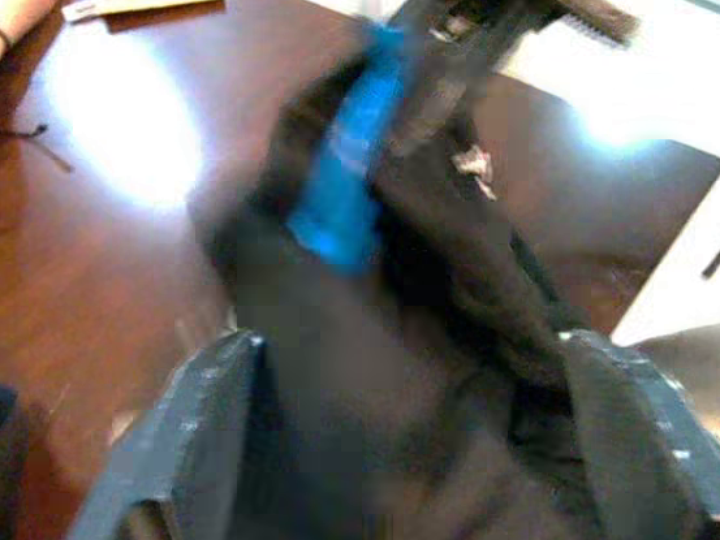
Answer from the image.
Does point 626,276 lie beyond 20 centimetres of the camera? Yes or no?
Yes
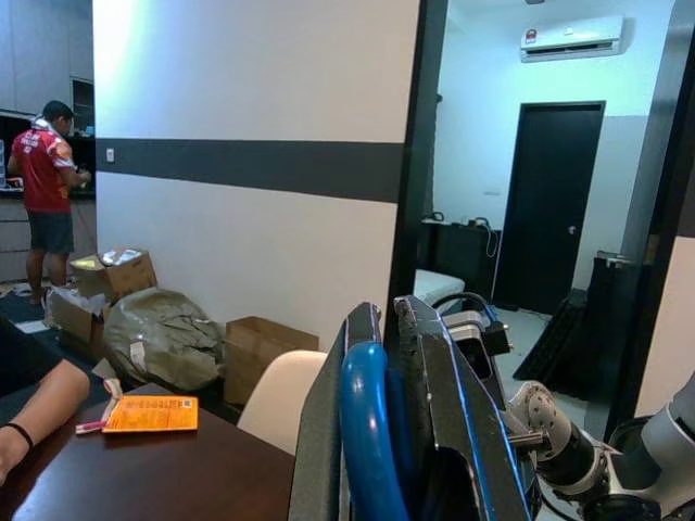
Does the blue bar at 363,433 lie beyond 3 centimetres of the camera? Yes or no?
Yes
